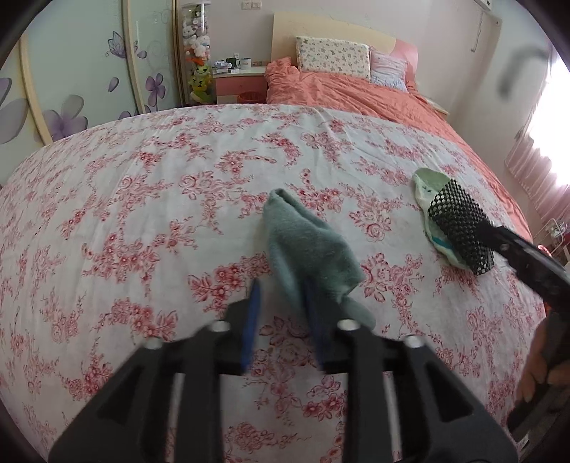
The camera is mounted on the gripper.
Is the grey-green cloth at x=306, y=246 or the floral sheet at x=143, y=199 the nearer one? The grey-green cloth.
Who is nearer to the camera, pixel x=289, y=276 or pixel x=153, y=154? Pixel x=289, y=276.
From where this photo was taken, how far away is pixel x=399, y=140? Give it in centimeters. 28.2cm.
